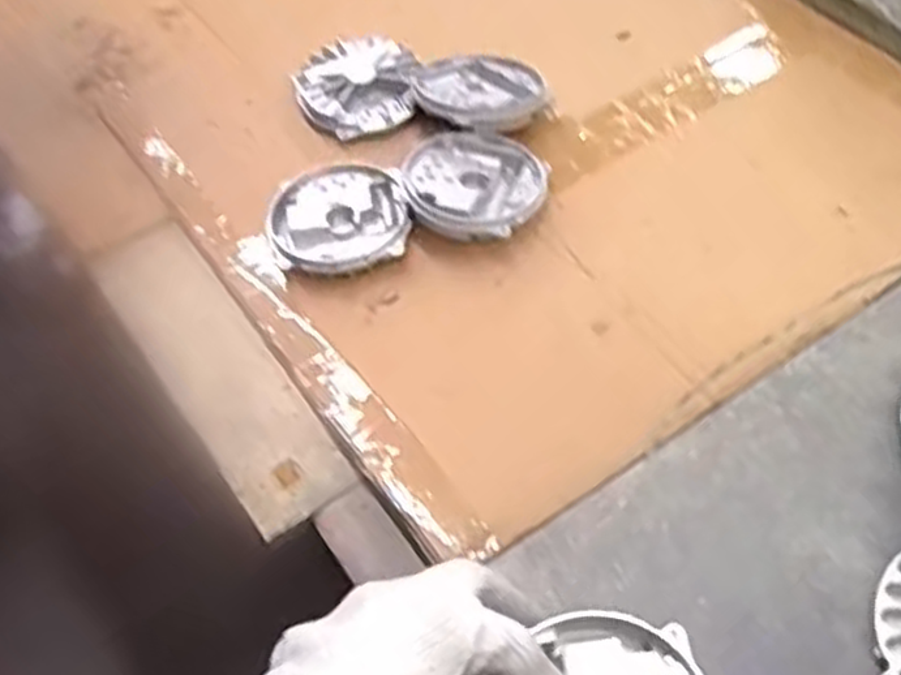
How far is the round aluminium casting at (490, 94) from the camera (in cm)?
77.2
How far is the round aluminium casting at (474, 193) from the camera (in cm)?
72.1
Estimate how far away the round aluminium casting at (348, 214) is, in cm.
71.8
